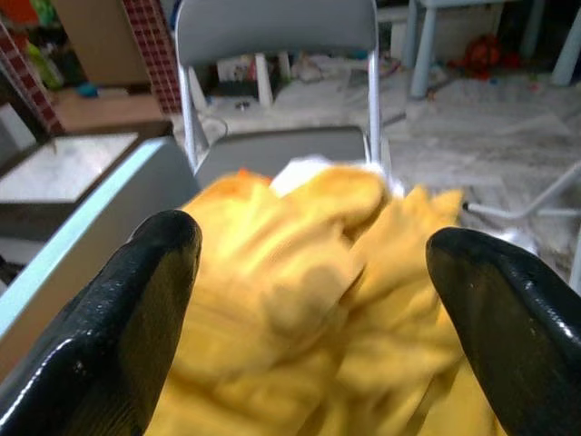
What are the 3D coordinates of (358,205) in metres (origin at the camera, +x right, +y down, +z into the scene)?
(0.043, -0.008, 0.250)

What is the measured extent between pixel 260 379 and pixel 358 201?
0.139 metres

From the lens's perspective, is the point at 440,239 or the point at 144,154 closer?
the point at 440,239

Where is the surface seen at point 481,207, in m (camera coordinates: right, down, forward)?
(0.581, -0.029, 1.140)

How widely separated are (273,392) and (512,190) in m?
1.326

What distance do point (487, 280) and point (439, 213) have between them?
0.230 meters

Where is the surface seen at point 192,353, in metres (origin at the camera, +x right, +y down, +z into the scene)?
(-0.043, 0.057, 0.154)

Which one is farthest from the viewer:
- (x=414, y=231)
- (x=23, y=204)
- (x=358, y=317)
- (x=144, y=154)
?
(x=23, y=204)

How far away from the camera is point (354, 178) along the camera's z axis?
0.997 feet

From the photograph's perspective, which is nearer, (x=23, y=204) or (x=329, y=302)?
(x=329, y=302)

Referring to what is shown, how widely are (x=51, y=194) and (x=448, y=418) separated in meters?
0.872

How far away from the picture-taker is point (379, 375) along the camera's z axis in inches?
7.33

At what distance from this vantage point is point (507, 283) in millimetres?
69

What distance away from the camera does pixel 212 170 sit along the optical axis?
2.664 feet

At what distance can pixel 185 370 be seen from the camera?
156 millimetres

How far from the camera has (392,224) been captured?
0.829ft

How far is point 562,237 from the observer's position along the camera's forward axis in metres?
1.080

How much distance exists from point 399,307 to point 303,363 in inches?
2.67

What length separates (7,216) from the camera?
77.2cm

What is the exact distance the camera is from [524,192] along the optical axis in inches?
48.61

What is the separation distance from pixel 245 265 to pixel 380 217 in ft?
0.339

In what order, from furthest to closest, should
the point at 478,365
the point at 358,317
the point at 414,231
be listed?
the point at 414,231, the point at 358,317, the point at 478,365

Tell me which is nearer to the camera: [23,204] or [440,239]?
[440,239]
